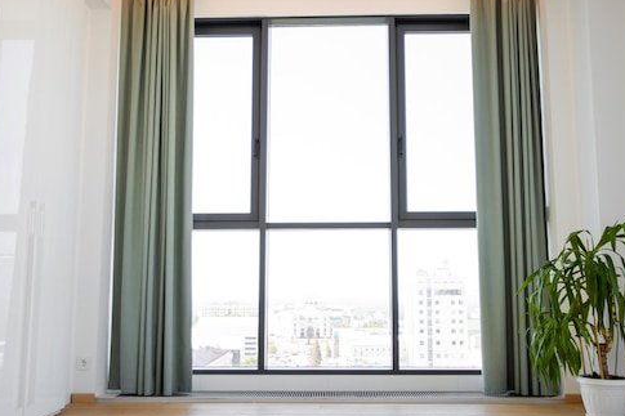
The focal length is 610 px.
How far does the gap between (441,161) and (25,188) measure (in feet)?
8.00

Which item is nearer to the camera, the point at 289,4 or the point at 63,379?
the point at 63,379

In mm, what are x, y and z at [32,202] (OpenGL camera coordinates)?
(-1365, 25, -3017)

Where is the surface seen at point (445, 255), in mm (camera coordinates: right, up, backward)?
(848, -305, -3889)

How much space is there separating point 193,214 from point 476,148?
1.83m

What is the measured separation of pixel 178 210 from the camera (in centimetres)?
377

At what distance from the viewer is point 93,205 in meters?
3.70

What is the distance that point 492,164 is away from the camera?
146 inches

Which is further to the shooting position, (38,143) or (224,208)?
(224,208)

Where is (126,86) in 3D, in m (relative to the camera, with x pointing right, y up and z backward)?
(-1.16, 0.76, -3.87)

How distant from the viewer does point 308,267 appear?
3947mm

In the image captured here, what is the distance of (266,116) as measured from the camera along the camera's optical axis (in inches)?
157

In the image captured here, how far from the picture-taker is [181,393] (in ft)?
12.0

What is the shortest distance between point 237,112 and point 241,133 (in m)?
0.14

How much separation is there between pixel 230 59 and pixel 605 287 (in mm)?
2682

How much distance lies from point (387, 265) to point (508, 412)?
3.80ft

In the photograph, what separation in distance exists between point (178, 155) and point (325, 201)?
98cm

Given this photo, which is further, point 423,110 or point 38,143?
point 423,110

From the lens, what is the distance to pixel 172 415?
3.16 metres

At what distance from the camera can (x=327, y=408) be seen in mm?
3292

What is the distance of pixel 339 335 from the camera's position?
153 inches
